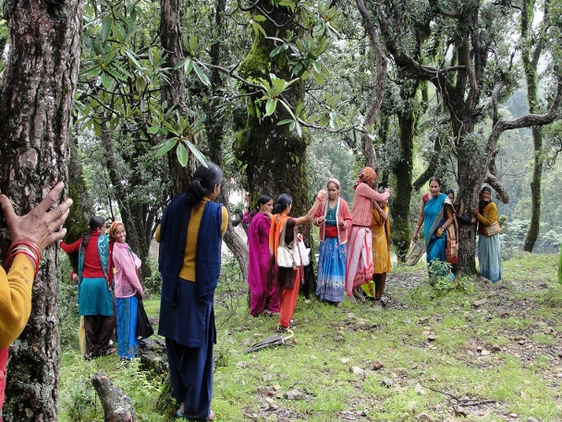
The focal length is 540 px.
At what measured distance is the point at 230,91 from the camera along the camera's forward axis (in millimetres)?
5286

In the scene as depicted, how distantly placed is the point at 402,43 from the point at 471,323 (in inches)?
200

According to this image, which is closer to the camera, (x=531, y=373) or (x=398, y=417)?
(x=398, y=417)

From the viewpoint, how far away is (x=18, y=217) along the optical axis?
6.77ft

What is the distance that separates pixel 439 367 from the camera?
5789 millimetres

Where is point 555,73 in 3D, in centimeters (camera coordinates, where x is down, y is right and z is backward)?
(-240, 480, -938)

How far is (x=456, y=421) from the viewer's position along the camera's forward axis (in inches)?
176

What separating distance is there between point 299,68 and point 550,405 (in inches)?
145

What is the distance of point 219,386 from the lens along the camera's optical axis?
4983mm

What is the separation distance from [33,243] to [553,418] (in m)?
4.43

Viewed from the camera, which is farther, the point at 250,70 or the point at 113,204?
the point at 113,204

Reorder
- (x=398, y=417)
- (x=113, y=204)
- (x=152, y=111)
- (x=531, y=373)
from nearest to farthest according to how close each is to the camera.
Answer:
1. (x=152, y=111)
2. (x=398, y=417)
3. (x=531, y=373)
4. (x=113, y=204)

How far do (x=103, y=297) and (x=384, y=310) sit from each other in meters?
4.15

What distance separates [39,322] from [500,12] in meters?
9.86

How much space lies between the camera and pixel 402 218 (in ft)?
49.0

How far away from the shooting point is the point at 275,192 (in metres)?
8.31

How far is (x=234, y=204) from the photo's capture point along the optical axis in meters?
15.7

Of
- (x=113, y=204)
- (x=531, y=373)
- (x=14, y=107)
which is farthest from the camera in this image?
(x=113, y=204)

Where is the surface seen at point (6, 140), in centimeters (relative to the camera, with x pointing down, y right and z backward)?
(-28, -109, -216)

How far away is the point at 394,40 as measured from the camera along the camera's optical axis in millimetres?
9355

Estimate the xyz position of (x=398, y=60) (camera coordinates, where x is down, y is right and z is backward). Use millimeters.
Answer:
(-2698, 2117, -9675)

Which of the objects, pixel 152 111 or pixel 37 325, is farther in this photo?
pixel 152 111

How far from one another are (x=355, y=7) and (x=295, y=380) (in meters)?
8.21
